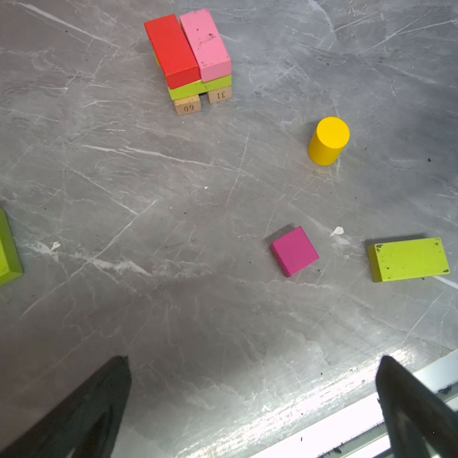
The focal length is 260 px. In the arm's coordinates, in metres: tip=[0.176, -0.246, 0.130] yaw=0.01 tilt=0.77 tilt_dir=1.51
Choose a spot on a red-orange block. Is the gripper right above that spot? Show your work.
Red-orange block: at (171, 50)
Where the gripper would land: (241, 339)
Gap right in the image ≈ -0.064 m
Gap up in the image ≈ 0.225 m
Image right, in the arm's axes = (cos(yaw), sin(yaw)) = (cos(0.01), sin(0.01)) = (1.000, 0.010)
Image up, in the arm's axes = (-sin(yaw), cos(yaw)) = (-0.010, 1.000)
Move = gap right × image right + gap up × image up = -0.064 × (1.000, 0.010) + 0.225 × (-0.010, 1.000) = (-0.066, 0.224) m
Goal = tip + move = (0.176, -0.246) + (-0.066, 0.224) = (0.110, -0.022) m
Length of the move = √((-0.066)² + 0.224²) = 0.234 m
Lined up (within 0.02 m)? 0.234 ≥ 0.02, so no
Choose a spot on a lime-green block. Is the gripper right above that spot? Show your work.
Lime-green block: at (202, 89)
Where the gripper would land: (241, 339)
Gap right in the image ≈ -0.039 m
Gap up in the image ≈ 0.209 m
Image right, in the arm's axes = (cos(yaw), sin(yaw)) = (cos(0.01), sin(0.01)) = (1.000, 0.010)
Image up, in the arm's axes = (-sin(yaw), cos(yaw)) = (-0.010, 1.000)
Move = gap right × image right + gap up × image up = -0.039 × (1.000, 0.010) + 0.209 × (-0.010, 1.000) = (-0.041, 0.209) m
Goal = tip + move = (0.176, -0.246) + (-0.041, 0.209) = (0.135, -0.037) m
Length of the move = √((-0.041)² + 0.209²) = 0.213 m
Lined up (within 0.02 m)? 0.213 ≥ 0.02, so no
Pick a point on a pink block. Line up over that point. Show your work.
Pink block: at (205, 43)
Where the gripper would land: (241, 339)
Gap right in the image ≈ -0.035 m
Gap up in the image ≈ 0.232 m
Image right, in the arm's axes = (cos(yaw), sin(yaw)) = (cos(0.01), sin(0.01)) = (1.000, 0.010)
Image up, in the arm's axes = (-sin(yaw), cos(yaw)) = (-0.010, 1.000)
Move = gap right × image right + gap up × image up = -0.035 × (1.000, 0.010) + 0.232 × (-0.010, 1.000) = (-0.037, 0.232) m
Goal = tip + move = (0.176, -0.246) + (-0.037, 0.232) = (0.139, -0.014) m
Length of the move = √((-0.037)² + 0.232²) = 0.235 m
Lined up before the move (within 0.02 m)? 0.235 ≥ 0.02, so no
